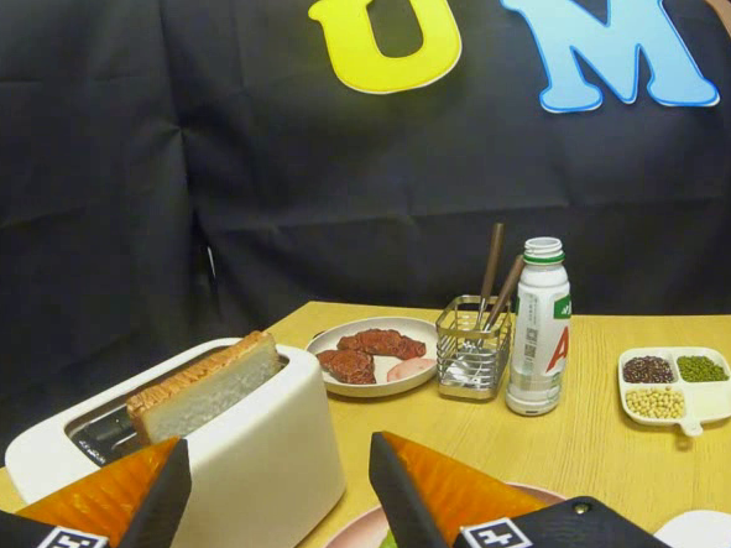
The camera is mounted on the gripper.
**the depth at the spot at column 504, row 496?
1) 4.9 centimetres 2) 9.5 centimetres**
2)

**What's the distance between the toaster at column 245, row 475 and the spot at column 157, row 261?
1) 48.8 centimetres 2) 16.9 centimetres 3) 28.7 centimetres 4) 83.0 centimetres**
4)

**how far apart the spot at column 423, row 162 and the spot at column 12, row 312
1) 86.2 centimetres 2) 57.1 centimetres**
1)

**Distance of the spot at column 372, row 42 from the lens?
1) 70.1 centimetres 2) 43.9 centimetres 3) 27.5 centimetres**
1)

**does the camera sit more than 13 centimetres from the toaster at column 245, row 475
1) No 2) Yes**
2)

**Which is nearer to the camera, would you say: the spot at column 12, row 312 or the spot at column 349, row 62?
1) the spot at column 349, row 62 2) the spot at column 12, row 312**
2)

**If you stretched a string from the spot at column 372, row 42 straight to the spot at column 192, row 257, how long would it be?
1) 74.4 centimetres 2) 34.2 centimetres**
1)

